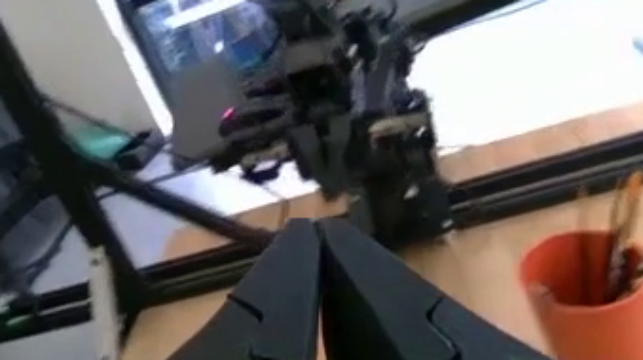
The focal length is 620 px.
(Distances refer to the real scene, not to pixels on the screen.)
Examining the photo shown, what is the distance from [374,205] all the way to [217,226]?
191 millimetres

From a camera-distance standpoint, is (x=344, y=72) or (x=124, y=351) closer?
(x=344, y=72)

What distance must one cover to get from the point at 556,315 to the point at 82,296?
0.663 metres

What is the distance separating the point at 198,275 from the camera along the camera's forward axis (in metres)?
0.811

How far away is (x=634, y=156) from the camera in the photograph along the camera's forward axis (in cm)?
72.6

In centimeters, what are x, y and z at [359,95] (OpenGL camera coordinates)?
(3.3, 7.7, -56.0)

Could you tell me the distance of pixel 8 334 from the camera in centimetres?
85.4

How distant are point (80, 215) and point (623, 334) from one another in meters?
0.583

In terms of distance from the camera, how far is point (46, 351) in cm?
87.4

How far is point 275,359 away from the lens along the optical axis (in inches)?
2.38

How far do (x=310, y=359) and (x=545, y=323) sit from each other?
1.398ft

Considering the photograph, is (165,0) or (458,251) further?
(165,0)

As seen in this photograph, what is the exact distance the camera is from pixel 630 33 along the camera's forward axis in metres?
2.905

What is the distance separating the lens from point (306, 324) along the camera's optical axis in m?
0.067

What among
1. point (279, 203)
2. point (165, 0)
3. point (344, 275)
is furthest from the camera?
point (165, 0)

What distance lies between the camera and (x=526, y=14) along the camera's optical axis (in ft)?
11.715

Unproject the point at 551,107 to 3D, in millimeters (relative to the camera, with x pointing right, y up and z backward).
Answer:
(927, 303, -2575)

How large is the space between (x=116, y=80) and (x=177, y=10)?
1.889 feet

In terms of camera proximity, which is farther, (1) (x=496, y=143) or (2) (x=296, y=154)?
(1) (x=496, y=143)

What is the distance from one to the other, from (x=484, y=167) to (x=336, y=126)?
0.359 metres

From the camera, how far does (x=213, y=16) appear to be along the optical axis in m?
3.699

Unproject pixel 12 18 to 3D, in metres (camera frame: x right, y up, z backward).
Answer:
(-1.853, 0.970, -3.466)

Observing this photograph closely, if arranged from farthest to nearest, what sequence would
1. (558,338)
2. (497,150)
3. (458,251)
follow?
(497,150)
(458,251)
(558,338)
